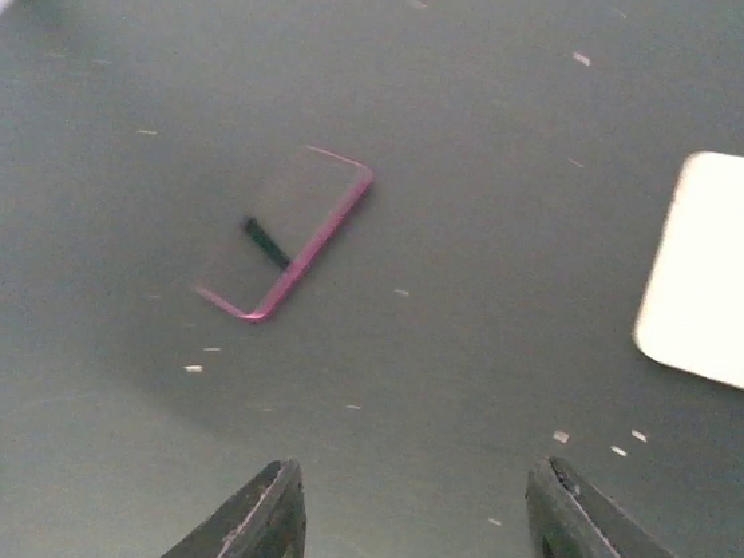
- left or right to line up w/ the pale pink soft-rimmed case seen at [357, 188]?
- Left
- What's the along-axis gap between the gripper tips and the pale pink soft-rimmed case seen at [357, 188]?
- 0.333 m
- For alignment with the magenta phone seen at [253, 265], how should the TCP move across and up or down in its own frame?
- Left 0.119 m, down 0.074 m
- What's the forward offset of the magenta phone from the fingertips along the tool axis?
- 0.293 m
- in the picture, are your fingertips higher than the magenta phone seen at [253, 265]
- No
